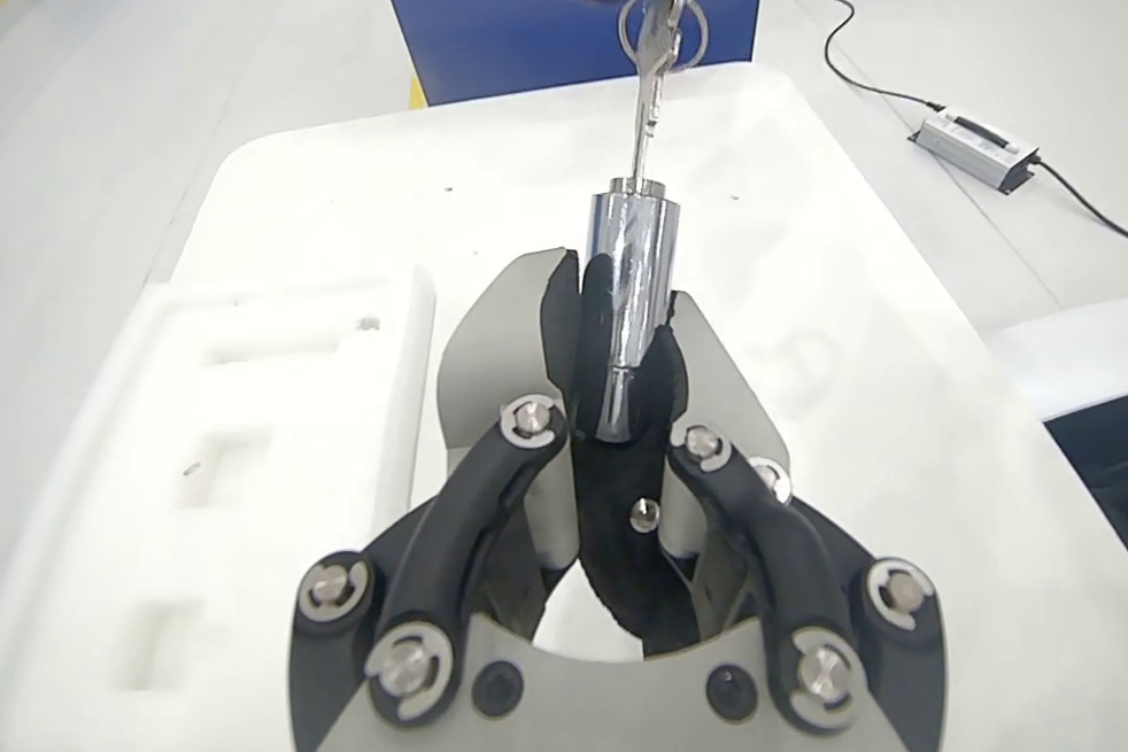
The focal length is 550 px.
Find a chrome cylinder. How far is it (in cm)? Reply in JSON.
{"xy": [632, 224], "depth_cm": 11.3}
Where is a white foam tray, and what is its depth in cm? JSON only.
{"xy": [244, 434], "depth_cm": 31.9}
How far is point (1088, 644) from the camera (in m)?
0.252
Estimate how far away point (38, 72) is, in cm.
199.4
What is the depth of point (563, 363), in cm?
10.6
